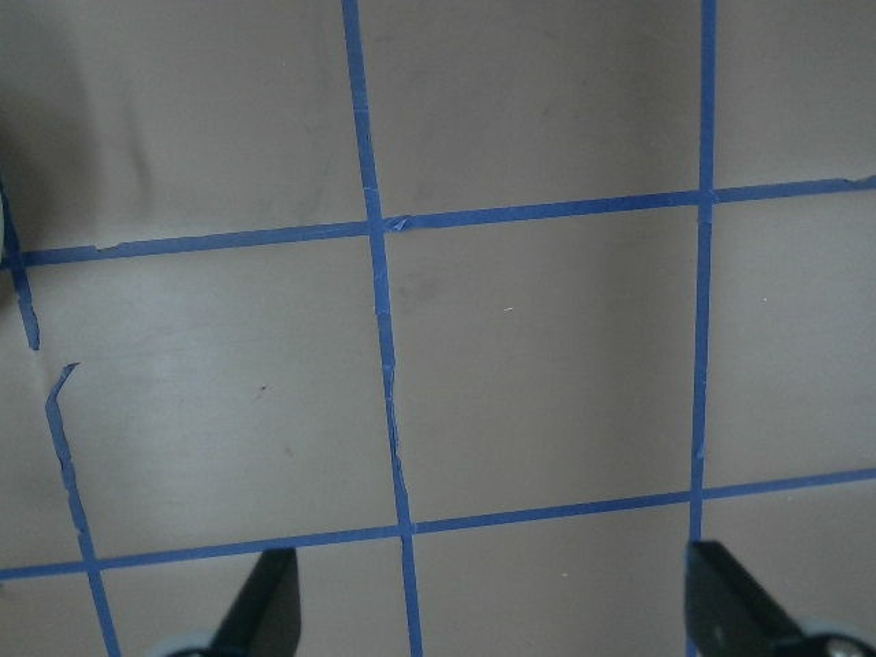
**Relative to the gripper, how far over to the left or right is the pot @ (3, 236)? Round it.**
That's 31 cm to the left.

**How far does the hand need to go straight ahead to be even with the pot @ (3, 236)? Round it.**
27 cm more.

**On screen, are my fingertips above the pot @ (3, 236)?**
No.

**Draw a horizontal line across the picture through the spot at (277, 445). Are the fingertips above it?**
No.

